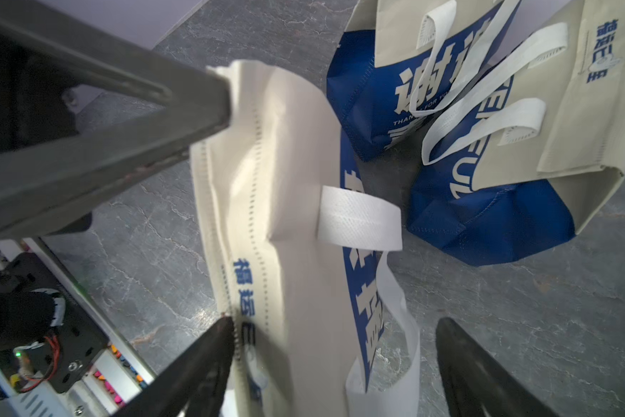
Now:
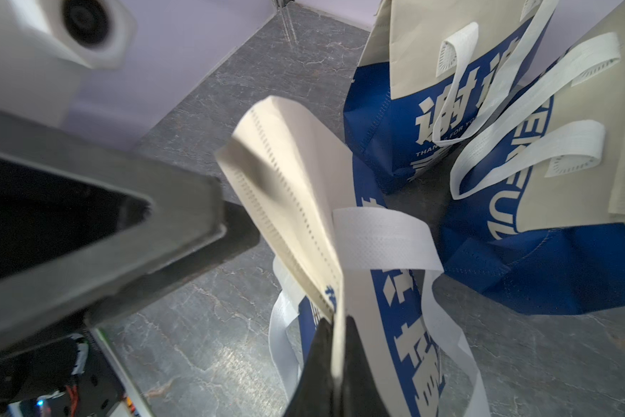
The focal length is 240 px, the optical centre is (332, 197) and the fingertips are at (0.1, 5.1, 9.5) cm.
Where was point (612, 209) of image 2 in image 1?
[539, 168]
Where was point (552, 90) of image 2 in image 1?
[512, 71]
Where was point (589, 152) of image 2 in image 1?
[532, 125]
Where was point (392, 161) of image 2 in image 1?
[372, 128]
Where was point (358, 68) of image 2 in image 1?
[345, 33]
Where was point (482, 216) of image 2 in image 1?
[446, 178]
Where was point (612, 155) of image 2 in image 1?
[547, 128]
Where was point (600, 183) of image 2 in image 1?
[536, 149]
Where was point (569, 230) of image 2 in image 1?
[513, 191]
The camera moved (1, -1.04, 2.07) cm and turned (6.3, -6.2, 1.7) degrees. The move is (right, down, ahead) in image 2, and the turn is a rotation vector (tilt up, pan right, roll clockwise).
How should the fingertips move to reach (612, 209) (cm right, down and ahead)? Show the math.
Match in image 1: (539, 168)
Lens distortion: small
Without the rotation = (539, 168) rotated by (-6.3, 6.2, -1.7) degrees = (586, 186)
Parallax in x = 586 - 612 = -26 px
Pixels from centre = 586 - 332 = 254 px
Depth = (focal length × move right - pixels from centre × move ahead) / parallax = (240 × 1 - 254 × 2.07) / (-26) = (240 - 525.78) / (-26) = -285.78 / (-26) = 11.0 cm
Right of the camera = (x - centre x) × depth / focal length = (612 - 332) × 11.0 / 240 = 12.8 cm
Down from the camera = (y - centre y) × depth / focal length = (209 - 197) × 11.0 / 240 = 0.6 cm
From the fingertips = (right, down, depth) - fingertips = (12.8, 0.6, 11.0) - (0.1, 5.1, 9.5) = (12.7, -4.5, 1.5) cm
Would closing now pinch that exact spot? no
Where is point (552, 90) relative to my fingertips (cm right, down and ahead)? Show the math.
Match in image 1: (512, 71)
Lens distortion: small, but non-square pixels can throw off triangulation
Depth ≈ 19.3 cm
Right of the camera ≈ 17.7 cm
Down from the camera ≈ -8.0 cm
From the fingertips = (right, down, depth) - fingertips = (17.7, -8.0, 19.3) - (0.1, 5.1, 9.5) = (17.6, -13.1, 9.8) cm
Would closing now pinch that exact spot? no
